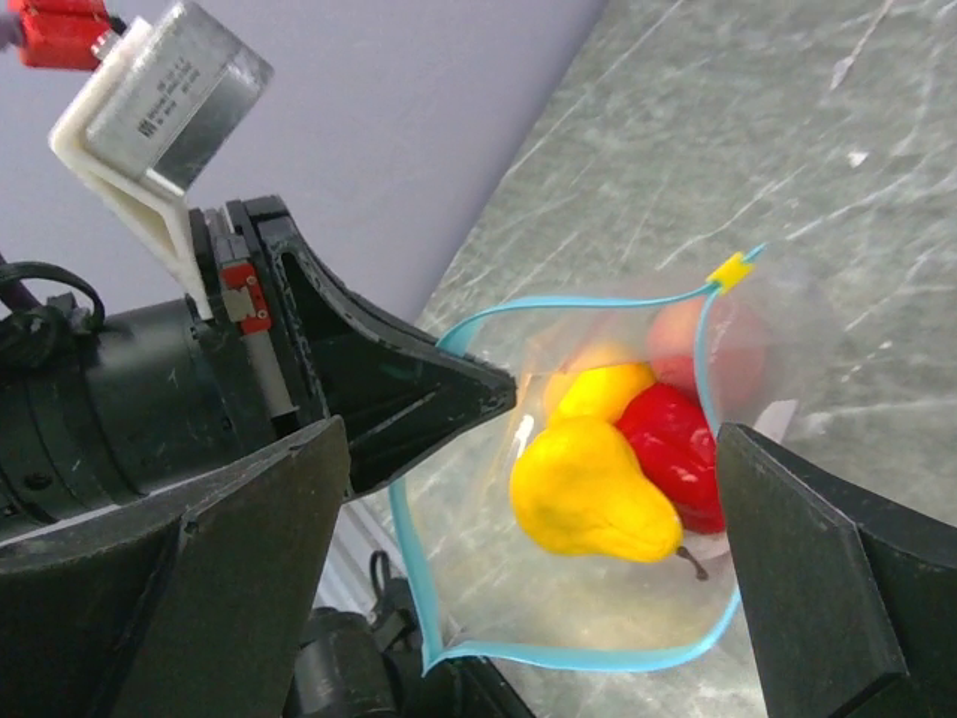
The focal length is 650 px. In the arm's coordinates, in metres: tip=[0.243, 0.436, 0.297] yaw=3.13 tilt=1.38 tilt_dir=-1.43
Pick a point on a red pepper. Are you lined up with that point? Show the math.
Red pepper: pixel (663, 425)
Spot straight below the gripper: (855, 575)
Gap right in the image ~ -0.066 m
Gap up in the image ~ 0.073 m
Image right, in the arm's axes = (cos(yaw), sin(yaw)) = (cos(3.13), sin(3.13)) = (-1.000, 0.012)
Image up, in the arm's axes = (-sin(yaw), cos(yaw)) = (-0.012, -1.000)
Move = gap right * image right + gap up * image up = -0.066 * (-1.000, 0.012) + 0.073 * (-0.012, -1.000) = (0.065, -0.074) m
Goal = tip + move = (0.243, 0.436) + (0.065, -0.074) = (0.308, 0.362) m
Length of the move = sqrt(0.065**2 + (-0.074)**2) = 0.098 m
Lined up (within 0.02 m)? 0.098 >= 0.02, so no
